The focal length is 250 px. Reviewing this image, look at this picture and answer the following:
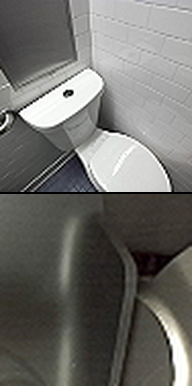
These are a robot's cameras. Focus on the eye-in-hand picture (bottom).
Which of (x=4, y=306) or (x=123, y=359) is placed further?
(x=123, y=359)

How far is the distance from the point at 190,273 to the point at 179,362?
59mm

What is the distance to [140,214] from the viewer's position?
0.900ft

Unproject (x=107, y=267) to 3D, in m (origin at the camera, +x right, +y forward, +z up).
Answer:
(0.008, 0.192, 0.016)

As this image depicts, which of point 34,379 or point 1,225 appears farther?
point 34,379

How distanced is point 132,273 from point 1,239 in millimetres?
95

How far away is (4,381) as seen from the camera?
183 millimetres

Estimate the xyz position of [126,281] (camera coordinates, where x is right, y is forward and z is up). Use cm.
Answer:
(2.1, 18.3, 0.6)

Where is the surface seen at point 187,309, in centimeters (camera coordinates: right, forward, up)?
(6.0, 17.5, -1.3)

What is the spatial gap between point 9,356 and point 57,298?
59 millimetres

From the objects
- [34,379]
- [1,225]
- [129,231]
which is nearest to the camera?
[1,225]

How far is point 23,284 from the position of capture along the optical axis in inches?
7.22

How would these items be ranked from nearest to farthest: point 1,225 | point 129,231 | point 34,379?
1. point 1,225
2. point 34,379
3. point 129,231

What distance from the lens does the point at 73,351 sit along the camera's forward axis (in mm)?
208

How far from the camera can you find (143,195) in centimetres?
27.3

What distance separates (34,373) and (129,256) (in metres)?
0.12

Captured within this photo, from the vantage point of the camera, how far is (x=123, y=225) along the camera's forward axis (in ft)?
0.86

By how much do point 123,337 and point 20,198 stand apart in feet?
0.42

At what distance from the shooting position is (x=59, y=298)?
0.655 feet

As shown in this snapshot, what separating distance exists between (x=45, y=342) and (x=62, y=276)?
0.06 metres

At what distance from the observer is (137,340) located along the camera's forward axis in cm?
20.0

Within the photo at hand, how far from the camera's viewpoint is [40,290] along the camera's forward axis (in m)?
0.19
